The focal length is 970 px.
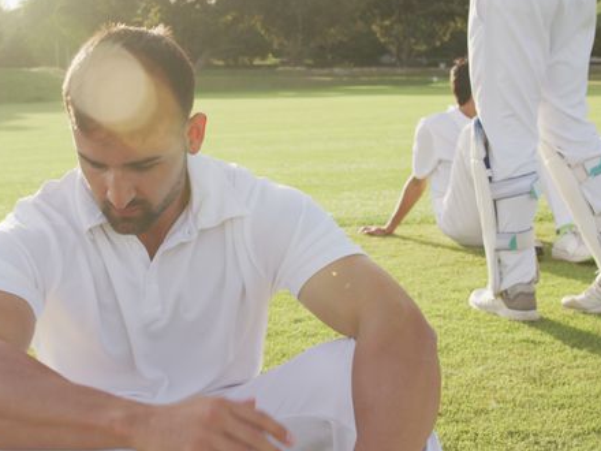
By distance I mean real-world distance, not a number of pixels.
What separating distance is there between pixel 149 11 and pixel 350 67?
14749 millimetres

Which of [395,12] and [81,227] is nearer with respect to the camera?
[81,227]

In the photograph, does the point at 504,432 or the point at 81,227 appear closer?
the point at 81,227

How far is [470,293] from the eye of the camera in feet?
17.5

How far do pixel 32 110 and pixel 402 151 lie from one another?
62.0ft

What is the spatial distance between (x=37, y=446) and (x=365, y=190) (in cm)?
779

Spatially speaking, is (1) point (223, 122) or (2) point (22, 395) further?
(1) point (223, 122)

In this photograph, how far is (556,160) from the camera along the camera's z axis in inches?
192

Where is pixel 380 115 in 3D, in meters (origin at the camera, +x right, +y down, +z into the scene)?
(1.84, -2.53, 22.44)

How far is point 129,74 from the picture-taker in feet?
8.14

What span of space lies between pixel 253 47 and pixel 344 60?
7.11m

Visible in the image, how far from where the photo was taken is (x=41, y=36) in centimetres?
7588

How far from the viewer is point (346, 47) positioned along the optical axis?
70.5m

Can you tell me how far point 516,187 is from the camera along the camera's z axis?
4.66 metres

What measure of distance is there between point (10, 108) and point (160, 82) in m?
30.6

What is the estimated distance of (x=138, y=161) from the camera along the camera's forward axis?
2435 millimetres

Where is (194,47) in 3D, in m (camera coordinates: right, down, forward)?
(-6.69, -11.26, 61.41)

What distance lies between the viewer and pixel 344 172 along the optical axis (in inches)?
440

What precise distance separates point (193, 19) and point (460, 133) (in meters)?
56.1

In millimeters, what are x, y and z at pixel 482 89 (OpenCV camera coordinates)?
(889, -662, 4755)

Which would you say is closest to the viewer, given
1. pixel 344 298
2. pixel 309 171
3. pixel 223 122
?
pixel 344 298

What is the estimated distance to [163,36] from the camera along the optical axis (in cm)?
263

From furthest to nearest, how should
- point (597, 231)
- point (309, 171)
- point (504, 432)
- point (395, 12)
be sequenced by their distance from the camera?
1. point (395, 12)
2. point (309, 171)
3. point (597, 231)
4. point (504, 432)
